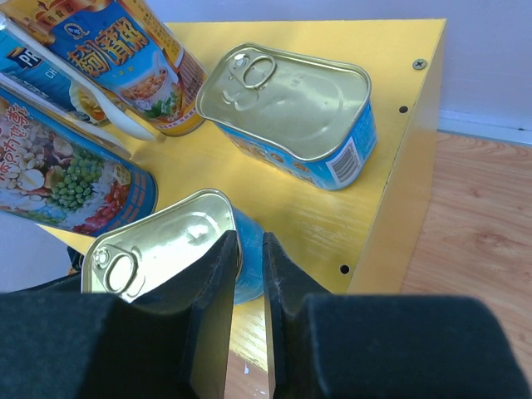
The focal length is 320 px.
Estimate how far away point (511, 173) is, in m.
0.465
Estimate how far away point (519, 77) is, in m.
0.411
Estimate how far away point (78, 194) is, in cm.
19.5
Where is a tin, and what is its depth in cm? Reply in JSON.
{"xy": [293, 110], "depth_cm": 16.8}
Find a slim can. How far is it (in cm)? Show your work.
Pixel: (61, 182)
Edge pixels: (35, 221), (83, 136)
Apparent size = sqrt((83 - 35)**2 + (221 - 136)**2) = 98 px
Real size ~ 5.9 cm
Distance from the camera = focal length * real size / apparent size = 320 * 5.9 / 98 = 19.3 cm
